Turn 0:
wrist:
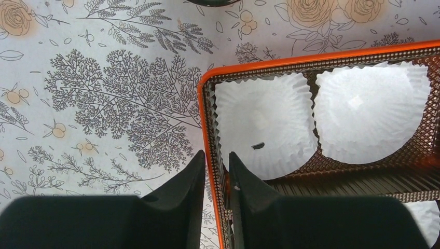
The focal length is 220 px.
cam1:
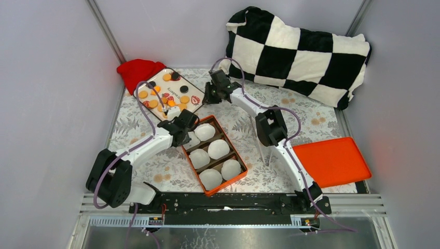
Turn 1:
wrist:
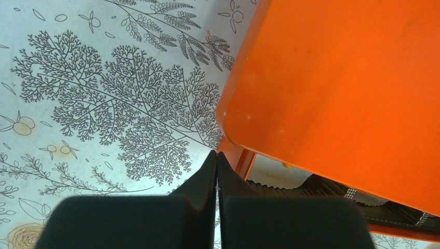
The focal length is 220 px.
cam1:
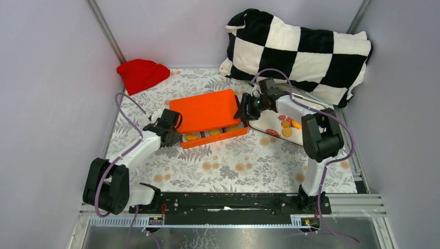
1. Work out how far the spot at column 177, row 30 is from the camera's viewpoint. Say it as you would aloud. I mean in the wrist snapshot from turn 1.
Sixteen centimetres
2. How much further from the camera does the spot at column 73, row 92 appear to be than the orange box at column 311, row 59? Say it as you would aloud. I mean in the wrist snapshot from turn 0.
Five centimetres
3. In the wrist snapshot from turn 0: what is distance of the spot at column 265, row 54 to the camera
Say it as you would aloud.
Eighteen centimetres
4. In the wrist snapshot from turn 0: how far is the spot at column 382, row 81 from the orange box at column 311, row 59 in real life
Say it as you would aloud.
Eight centimetres
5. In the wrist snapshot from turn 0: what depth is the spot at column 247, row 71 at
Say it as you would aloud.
Fifteen centimetres
